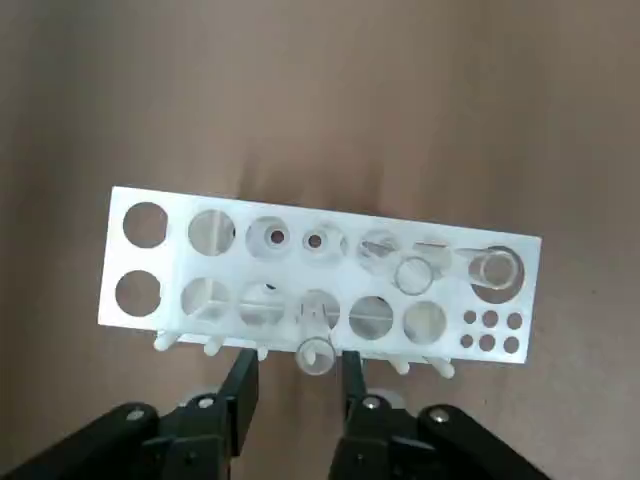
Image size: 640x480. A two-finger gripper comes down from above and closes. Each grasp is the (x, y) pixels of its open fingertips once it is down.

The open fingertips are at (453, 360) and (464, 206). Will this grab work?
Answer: No

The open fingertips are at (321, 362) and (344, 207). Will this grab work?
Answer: Yes

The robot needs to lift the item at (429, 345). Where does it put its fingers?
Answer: [[315, 361], [333, 206]]

